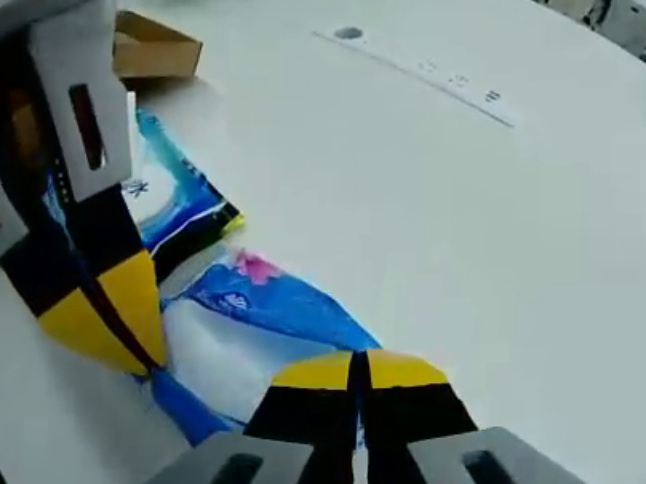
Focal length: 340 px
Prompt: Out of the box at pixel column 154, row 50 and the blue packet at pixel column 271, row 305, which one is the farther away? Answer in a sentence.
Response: The box is more distant.

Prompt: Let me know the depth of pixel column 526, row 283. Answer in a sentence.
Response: It's 19.7 cm away.

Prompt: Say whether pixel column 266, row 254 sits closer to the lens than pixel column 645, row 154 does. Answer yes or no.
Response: Yes.

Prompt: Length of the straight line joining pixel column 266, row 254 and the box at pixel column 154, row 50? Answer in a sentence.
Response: My estimate is 23.5 cm.

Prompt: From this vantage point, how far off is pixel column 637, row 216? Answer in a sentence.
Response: That's 21.6 cm.

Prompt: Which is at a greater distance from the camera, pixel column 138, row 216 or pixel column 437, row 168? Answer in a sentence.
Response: Pixel column 437, row 168, it's more distant.

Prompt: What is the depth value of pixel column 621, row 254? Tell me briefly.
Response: 19.9 cm from the camera.

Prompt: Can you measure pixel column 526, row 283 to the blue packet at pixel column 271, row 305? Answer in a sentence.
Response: It comes to 16.6 cm.

